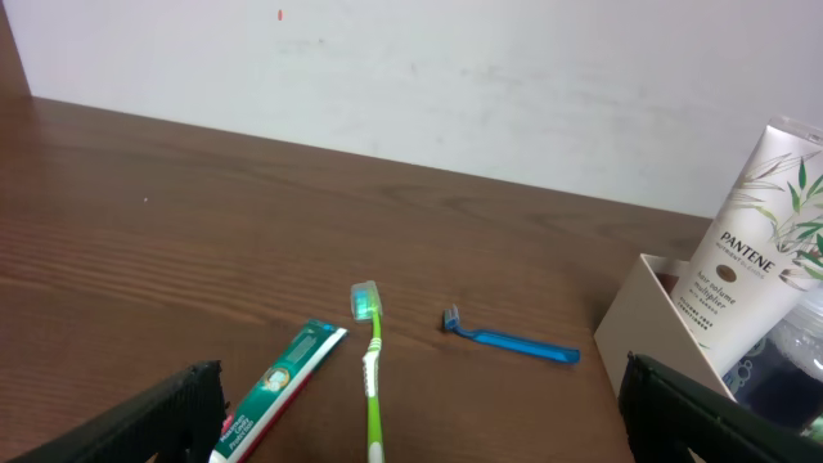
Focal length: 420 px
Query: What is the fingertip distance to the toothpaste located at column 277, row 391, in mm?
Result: It measures 187 mm.
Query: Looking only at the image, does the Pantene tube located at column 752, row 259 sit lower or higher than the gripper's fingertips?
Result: In the image, the Pantene tube located at column 752, row 259 appears higher than the gripper's fingertips.
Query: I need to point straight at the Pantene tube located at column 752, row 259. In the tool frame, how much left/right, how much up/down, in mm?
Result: It's 187 mm to the right and 42 mm down.
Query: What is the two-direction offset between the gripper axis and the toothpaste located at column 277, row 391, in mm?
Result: In the gripper's own frame, pointing the fingers straight at the toothpaste located at column 277, row 391 calls for a shift of 83 mm to the left and 125 mm down.
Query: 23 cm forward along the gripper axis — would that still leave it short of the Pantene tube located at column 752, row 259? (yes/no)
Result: no
